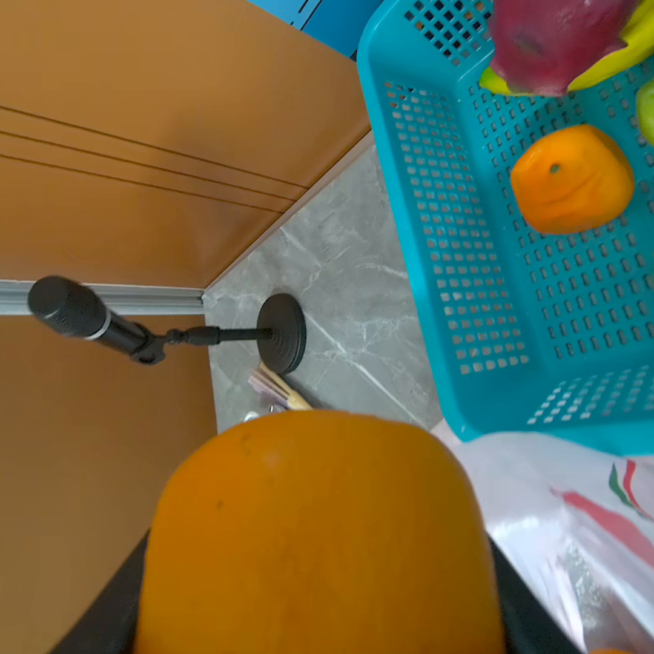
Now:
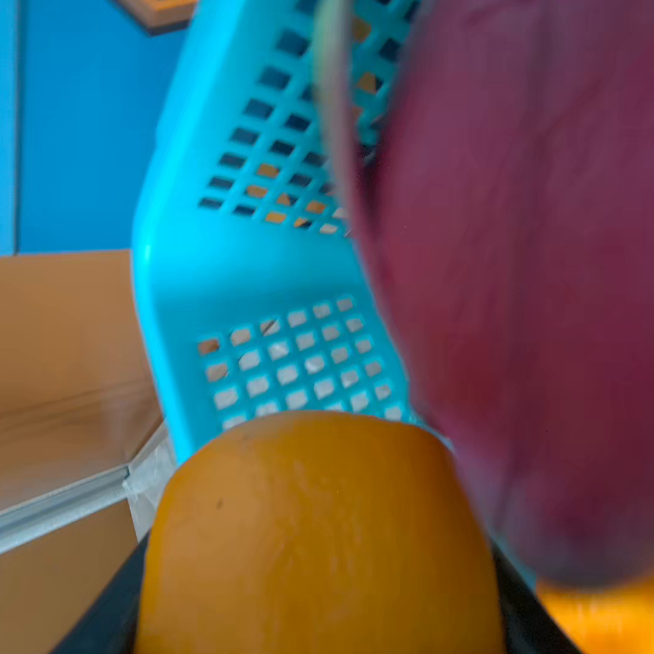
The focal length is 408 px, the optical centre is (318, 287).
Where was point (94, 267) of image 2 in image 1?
[318, 57]
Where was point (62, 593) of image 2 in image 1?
hidden
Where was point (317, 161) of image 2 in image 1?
[458, 6]
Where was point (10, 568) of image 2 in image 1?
hidden
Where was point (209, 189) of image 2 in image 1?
[412, 7]
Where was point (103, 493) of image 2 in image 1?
[184, 303]
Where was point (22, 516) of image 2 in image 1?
[132, 294]
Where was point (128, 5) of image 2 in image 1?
out of view
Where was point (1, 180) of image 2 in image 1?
out of view
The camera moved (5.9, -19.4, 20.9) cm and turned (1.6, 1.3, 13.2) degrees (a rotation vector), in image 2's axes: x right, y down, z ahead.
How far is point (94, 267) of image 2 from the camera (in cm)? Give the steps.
Match in image 1: (318, 57)
Lens distortion: small, but non-square pixels can throw off triangulation
Estimated depth ≈ 21.5 cm
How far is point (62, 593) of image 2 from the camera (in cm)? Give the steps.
Match in image 1: hidden, so can't triangulate
Estimated depth ≈ 59.4 cm
